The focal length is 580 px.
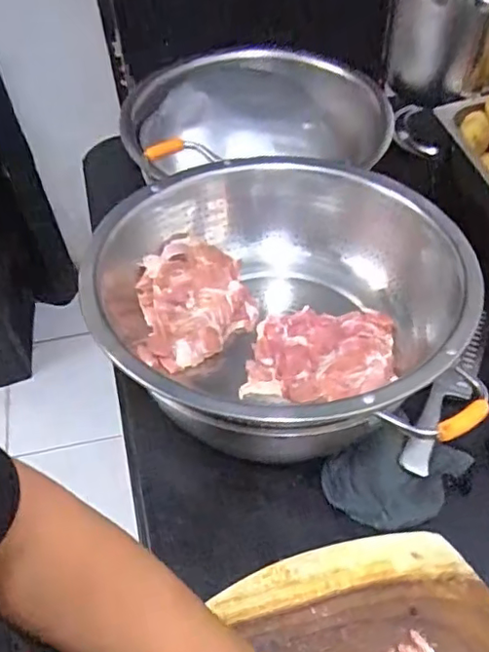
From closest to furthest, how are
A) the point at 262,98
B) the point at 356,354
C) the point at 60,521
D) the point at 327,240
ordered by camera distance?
1. the point at 60,521
2. the point at 356,354
3. the point at 327,240
4. the point at 262,98

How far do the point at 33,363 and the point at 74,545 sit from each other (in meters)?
1.398

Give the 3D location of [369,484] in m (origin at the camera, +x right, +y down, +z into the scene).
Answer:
(0.130, 0.166, 0.576)

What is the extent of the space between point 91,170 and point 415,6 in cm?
52.5

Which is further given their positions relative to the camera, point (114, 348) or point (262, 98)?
point (262, 98)

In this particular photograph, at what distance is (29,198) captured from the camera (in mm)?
1365

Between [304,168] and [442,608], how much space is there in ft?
1.635

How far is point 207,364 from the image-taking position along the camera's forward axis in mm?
644

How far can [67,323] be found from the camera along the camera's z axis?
1686 mm

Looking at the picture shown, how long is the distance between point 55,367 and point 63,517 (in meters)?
1.385

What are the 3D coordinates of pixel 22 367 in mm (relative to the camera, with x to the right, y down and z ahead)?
(-594, 124, 1588)

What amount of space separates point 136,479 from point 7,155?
3.078 feet

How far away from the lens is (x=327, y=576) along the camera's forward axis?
0.500 m

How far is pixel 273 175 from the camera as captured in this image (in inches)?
28.02

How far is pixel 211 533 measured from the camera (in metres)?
0.599

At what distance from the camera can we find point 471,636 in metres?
0.455

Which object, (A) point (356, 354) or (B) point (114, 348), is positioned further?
(A) point (356, 354)

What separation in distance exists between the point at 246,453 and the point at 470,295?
0.258 metres

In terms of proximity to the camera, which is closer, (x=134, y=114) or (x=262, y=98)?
(x=262, y=98)

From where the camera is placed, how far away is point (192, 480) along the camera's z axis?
0.605 metres

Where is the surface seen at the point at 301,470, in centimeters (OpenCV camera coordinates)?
(6.0, 15.2, 58.4)

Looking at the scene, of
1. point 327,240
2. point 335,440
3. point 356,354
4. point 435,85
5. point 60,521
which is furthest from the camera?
point 435,85

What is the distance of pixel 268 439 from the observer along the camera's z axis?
20.66 inches
